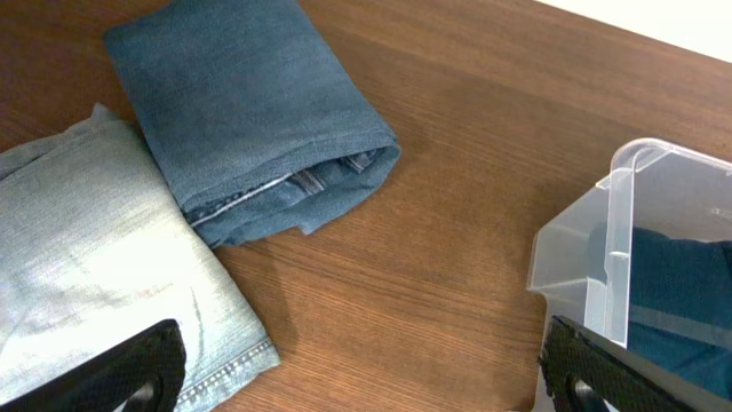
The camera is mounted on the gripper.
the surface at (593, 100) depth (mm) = 428
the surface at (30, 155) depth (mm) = 293
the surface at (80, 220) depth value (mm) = 278
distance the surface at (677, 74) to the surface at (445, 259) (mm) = 392
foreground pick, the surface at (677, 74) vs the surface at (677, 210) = surface at (677, 210)
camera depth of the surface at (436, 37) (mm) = 438
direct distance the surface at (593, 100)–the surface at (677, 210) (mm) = 194
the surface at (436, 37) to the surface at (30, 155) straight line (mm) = 411
